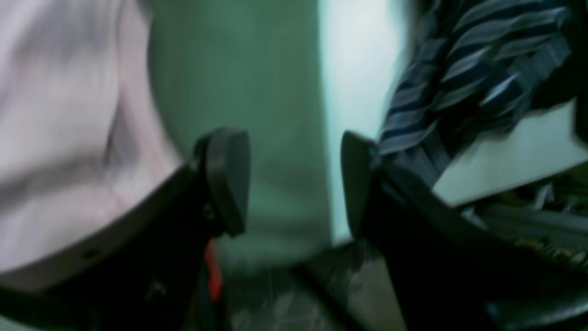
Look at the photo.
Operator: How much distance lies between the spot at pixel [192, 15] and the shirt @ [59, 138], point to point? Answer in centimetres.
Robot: About 14.2 centimetres.
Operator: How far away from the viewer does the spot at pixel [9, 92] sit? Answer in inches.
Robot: The depth is 6.9 inches.
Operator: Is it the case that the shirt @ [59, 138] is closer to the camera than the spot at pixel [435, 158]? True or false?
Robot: True.
